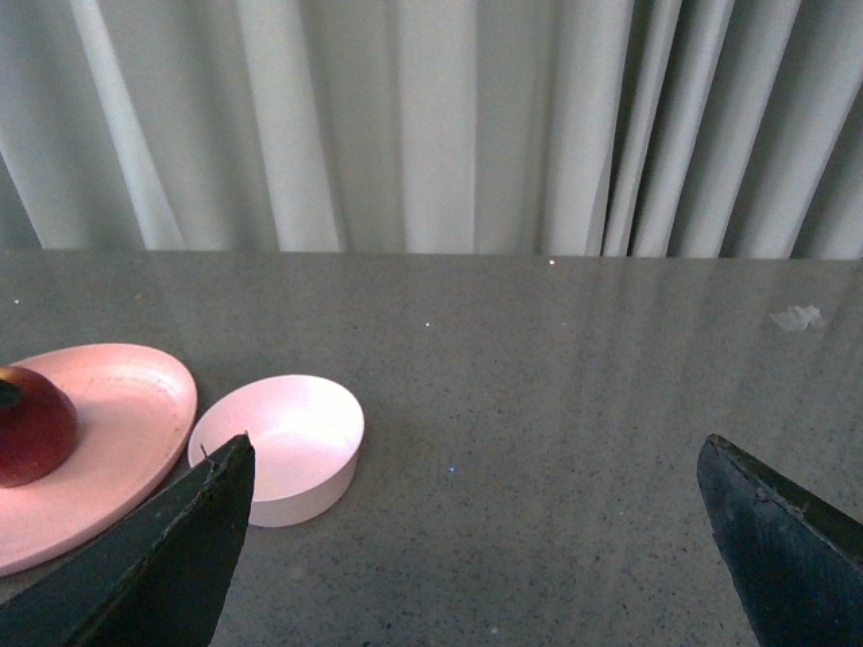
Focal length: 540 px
<question>hmm, the apple... left of my hand or right? Reply in plain English.</question>
<answer>The apple lies to the gripper's left.</answer>
<question>Does the bowl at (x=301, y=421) lie on the left-hand or right-hand side of the gripper? Reply in plain English.</question>
<answer>Relative to the gripper, the bowl is on the left.</answer>
<question>In the approach direction, what's the distance between the fingertips and the apple (millimetres)? Reply in plain English.</question>
<answer>Projected onto the approach axis, the distance from the fingertips to the apple comes to 223 millimetres.</answer>
